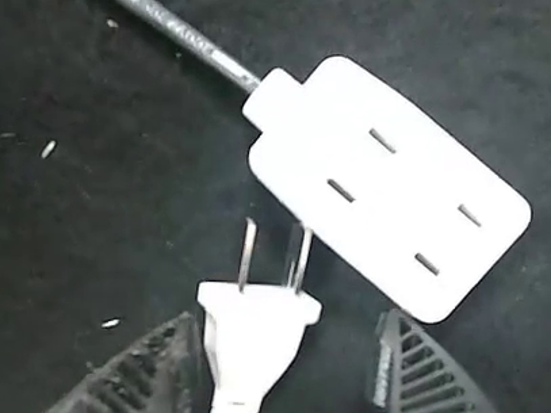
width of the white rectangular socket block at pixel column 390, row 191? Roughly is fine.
30 mm.
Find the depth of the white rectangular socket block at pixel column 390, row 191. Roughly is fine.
116 mm.
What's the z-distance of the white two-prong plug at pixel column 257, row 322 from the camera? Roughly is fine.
124 mm.
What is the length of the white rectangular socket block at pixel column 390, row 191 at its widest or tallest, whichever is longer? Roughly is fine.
57 mm.
